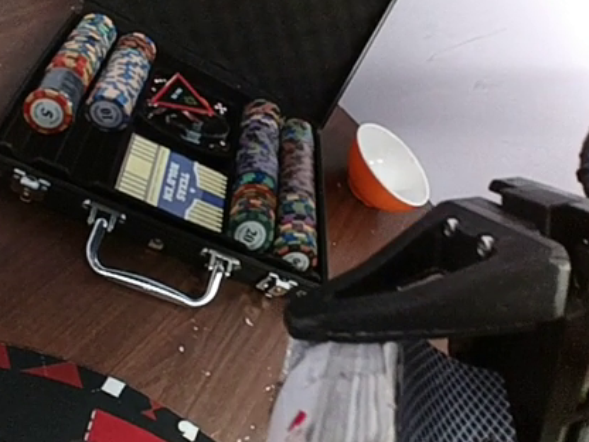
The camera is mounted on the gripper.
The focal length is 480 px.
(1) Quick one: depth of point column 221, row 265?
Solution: 35.4 cm or so.
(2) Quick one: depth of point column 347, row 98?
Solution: 73.4 cm or so.
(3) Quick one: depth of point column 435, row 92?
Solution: 67.1 cm or so.
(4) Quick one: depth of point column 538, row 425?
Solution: 13.0 cm or so.
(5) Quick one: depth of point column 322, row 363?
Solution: 11.7 cm or so.
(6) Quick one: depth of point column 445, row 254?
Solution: 15.6 cm or so.
